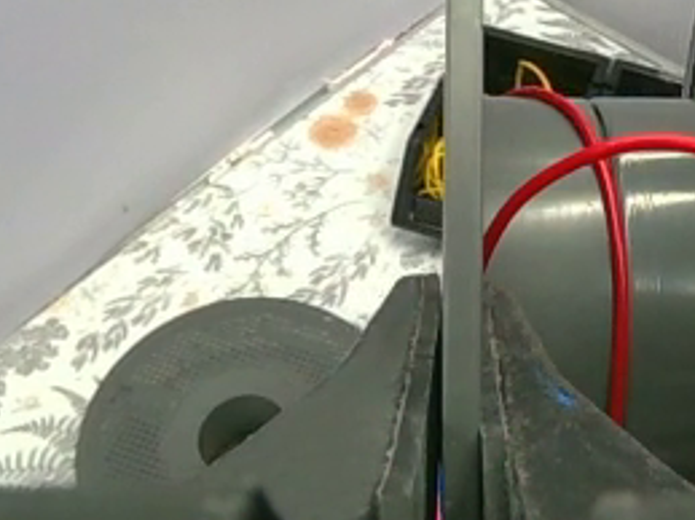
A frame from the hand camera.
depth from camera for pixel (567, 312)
Around 6 inches
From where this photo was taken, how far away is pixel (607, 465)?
Around 3 inches
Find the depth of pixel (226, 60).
Around 32 inches
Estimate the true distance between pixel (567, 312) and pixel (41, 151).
Around 25 inches
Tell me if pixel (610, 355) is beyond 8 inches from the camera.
No
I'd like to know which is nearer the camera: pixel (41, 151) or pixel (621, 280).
Pixel (621, 280)
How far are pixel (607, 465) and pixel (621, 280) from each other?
Around 3 inches
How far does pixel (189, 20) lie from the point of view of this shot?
Around 30 inches
